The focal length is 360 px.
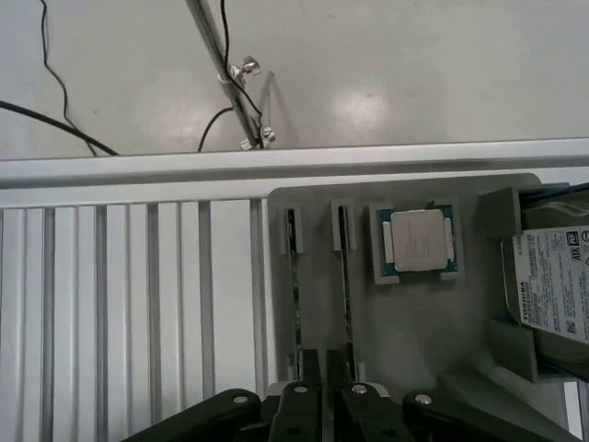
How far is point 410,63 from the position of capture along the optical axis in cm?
119.9

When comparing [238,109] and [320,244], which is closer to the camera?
[320,244]

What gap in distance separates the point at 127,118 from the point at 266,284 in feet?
3.616

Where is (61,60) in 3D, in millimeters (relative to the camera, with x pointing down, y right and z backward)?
(-545, -768, -1183)

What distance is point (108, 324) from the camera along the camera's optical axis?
0.893 feet

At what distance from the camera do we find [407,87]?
3.904 ft

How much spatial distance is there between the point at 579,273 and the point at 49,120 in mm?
538

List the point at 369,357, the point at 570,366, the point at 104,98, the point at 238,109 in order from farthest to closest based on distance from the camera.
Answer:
the point at 104,98
the point at 238,109
the point at 369,357
the point at 570,366

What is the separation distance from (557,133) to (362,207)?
1263mm

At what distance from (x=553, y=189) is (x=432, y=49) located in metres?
1.176

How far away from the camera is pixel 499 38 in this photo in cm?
121.4

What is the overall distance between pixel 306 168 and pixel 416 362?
166mm

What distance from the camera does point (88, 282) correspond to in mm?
275

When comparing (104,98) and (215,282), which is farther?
(104,98)

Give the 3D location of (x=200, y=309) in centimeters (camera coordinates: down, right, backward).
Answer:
(6.4, -7.1, -27.4)

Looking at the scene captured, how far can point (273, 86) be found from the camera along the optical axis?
1183 millimetres

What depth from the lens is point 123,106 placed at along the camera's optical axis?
1.169m

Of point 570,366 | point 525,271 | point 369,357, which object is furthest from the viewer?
point 369,357

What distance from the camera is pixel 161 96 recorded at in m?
1.173

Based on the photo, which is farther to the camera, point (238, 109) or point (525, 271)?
point (238, 109)

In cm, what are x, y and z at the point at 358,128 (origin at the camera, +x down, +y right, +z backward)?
(-31.4, 21.0, -117.4)

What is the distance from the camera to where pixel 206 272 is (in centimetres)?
27.8

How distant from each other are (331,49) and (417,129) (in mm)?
389
